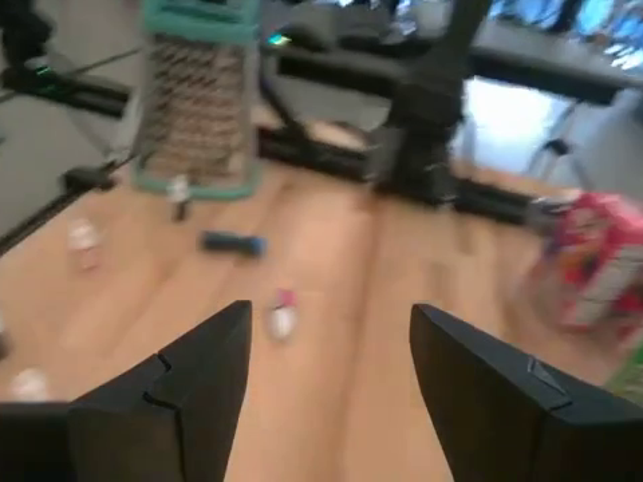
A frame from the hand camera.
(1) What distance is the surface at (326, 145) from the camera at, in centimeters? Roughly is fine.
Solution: ~64 centimeters
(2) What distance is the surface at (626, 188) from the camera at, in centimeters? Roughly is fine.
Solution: ~312 centimeters
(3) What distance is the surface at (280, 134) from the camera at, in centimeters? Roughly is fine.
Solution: ~65 centimeters
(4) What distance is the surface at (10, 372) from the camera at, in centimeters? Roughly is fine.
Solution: ~29 centimeters
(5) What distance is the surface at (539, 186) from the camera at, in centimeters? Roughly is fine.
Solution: ~72 centimeters
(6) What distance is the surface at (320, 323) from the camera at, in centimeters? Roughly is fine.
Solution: ~39 centimeters
